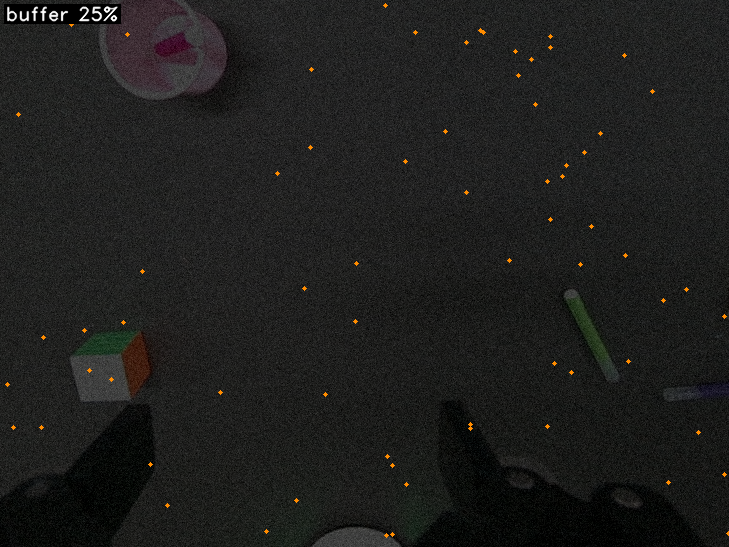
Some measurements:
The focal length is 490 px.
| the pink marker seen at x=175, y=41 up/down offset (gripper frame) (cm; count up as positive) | +22.4 |
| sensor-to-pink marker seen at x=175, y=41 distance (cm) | 43.6 |
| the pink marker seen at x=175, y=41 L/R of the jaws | left |
